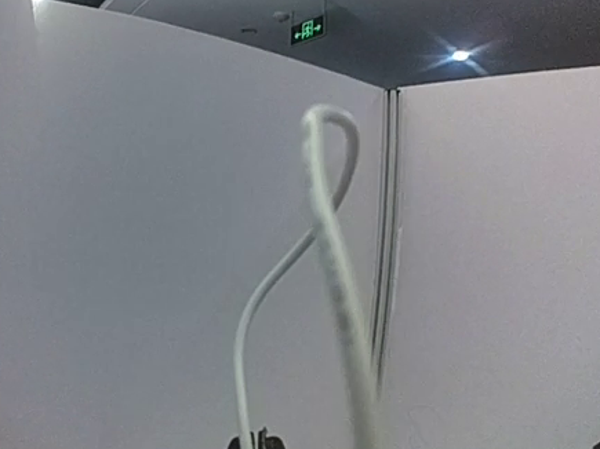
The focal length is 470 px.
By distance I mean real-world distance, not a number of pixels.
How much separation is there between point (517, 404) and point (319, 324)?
43.1cm

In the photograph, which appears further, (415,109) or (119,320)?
(415,109)

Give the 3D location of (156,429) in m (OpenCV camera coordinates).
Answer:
(-0.230, 0.340, 0.691)

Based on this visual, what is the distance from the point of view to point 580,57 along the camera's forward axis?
2731mm

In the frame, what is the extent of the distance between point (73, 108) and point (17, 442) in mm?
498

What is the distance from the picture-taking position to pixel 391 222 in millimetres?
1028

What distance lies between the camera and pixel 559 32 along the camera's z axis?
252.0 cm

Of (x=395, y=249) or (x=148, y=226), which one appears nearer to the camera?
(x=148, y=226)

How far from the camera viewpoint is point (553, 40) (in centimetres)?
263.1

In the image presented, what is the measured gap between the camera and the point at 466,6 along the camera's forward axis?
248.1 centimetres

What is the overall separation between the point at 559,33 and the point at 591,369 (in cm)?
263.8

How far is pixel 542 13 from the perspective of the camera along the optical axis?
7.806 ft

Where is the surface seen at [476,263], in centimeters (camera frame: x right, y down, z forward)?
(35.0, 7.8, 87.7)

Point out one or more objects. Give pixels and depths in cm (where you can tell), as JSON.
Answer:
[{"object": "green sign", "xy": [308, 29], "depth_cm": 298.9}, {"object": "white cable", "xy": [334, 288]}]

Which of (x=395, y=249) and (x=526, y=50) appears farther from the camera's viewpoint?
(x=526, y=50)

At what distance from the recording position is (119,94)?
24.57 inches

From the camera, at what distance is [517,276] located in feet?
2.65

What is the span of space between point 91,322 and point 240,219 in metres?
0.30
